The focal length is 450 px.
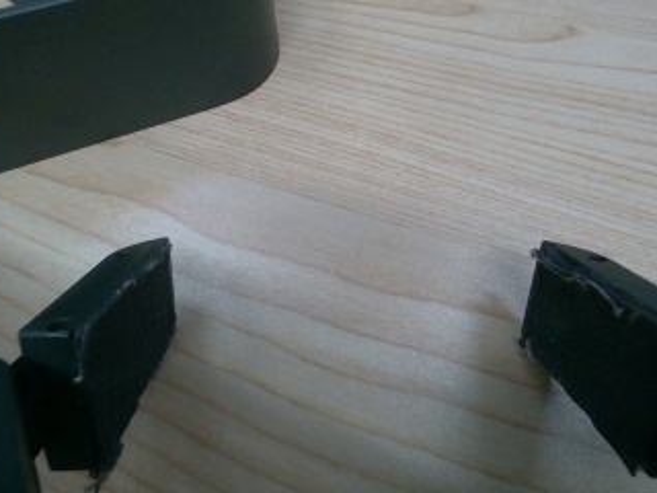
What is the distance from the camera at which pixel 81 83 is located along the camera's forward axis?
0.346 feet

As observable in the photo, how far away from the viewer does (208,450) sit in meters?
0.088

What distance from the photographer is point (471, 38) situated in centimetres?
14.8

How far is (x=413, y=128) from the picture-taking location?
12.9 centimetres

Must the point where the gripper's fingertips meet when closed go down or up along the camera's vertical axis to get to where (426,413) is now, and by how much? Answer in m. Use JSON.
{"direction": "down", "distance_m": 0.028}

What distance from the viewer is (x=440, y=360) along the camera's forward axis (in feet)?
0.323

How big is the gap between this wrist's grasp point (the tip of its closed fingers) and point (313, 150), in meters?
0.036

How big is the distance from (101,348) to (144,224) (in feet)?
0.181

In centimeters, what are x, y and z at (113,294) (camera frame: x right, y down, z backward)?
(-3.2, 0.7, -6.6)

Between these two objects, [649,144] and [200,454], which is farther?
[649,144]

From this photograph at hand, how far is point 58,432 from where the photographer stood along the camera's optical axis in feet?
0.195

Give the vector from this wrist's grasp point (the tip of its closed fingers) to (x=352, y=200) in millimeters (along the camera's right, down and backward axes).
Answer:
(3, -18, -4)

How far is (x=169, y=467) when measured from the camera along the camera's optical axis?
0.086 meters

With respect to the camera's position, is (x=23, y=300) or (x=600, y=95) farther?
(x=600, y=95)

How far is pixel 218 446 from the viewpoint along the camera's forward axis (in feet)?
0.290

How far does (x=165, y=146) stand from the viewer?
0.123 m

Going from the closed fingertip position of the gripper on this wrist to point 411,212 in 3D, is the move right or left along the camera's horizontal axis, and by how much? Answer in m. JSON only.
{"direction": "right", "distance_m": 0.018}

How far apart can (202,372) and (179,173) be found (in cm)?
5.4

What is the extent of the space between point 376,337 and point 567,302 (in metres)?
0.039

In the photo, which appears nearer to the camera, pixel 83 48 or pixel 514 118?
pixel 83 48

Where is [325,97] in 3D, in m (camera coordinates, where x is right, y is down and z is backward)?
(-0.001, -0.045, -0.134)

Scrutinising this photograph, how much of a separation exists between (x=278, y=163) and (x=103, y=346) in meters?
0.072

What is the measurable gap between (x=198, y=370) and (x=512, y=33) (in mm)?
142

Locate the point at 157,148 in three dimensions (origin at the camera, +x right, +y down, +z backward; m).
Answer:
(-0.048, -0.027, -0.122)
